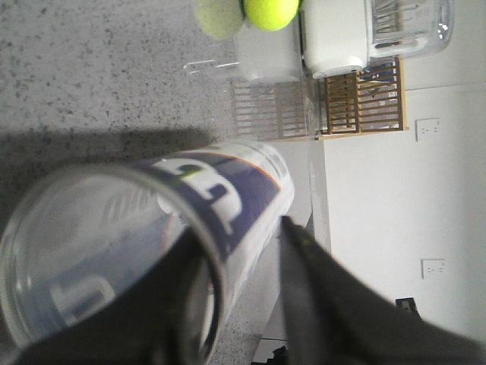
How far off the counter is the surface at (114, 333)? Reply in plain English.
It's 0.080 m up.

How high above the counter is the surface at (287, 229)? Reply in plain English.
Its height is 0.099 m.

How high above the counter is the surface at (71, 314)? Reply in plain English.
It's 0.016 m up.

